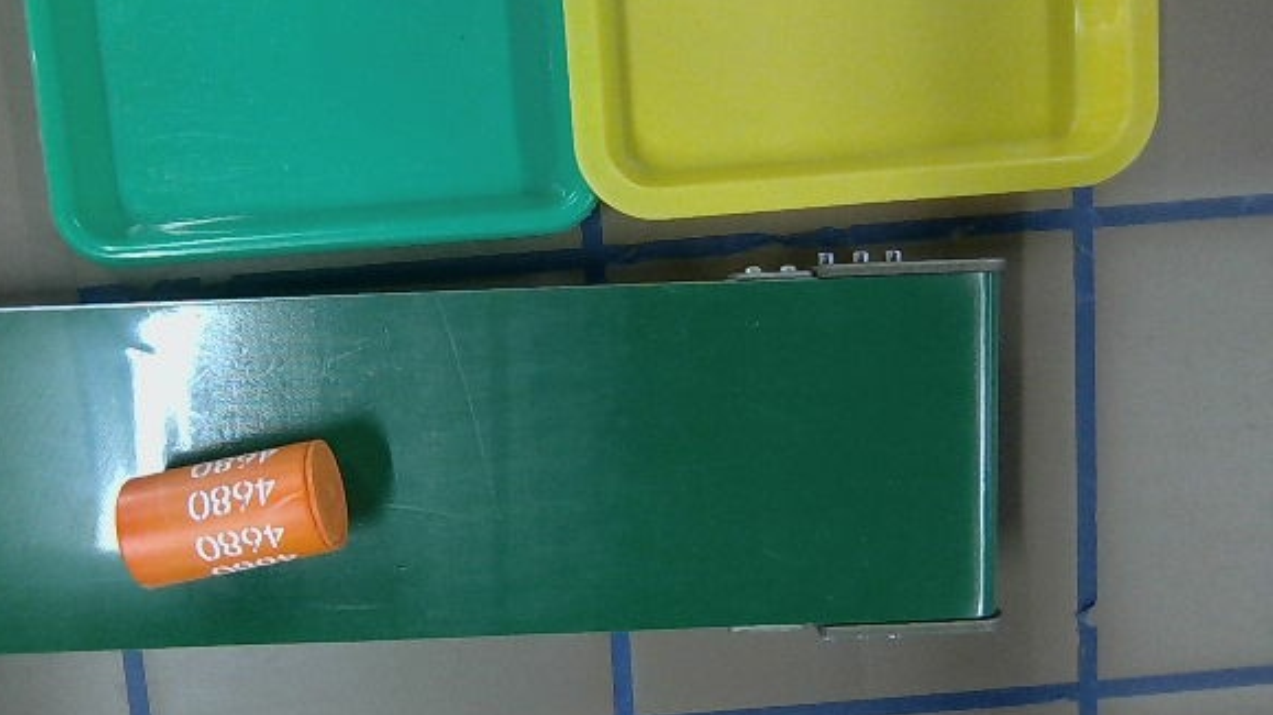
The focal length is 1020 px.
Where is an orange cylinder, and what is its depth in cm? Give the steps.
Pixel: (264, 507)
Endpoints: (120, 538), (344, 491)
Size in the image = sqrt((344 - 120)^2 + (538 - 491)^2) = 229 px
Physical size: about 9.1 cm
Distance from the camera = focal length * physical size / size in the image = 1020 * 9.1 / 229 = 40.5 cm
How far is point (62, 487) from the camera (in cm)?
43.5
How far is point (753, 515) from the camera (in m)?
0.438
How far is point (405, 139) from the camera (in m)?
0.486
